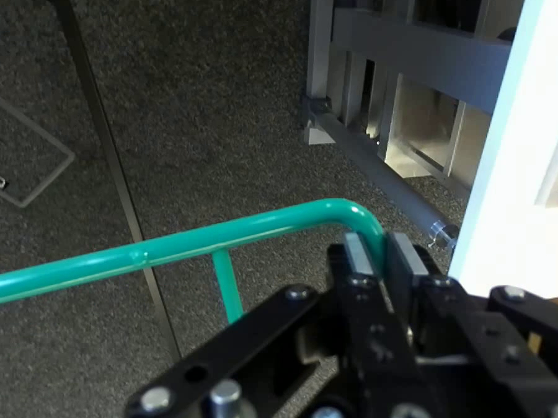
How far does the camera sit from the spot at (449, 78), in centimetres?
Roughly 60.3 centimetres from the viewpoint.

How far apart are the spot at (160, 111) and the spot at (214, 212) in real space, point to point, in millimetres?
Around 337 millimetres, point to point.

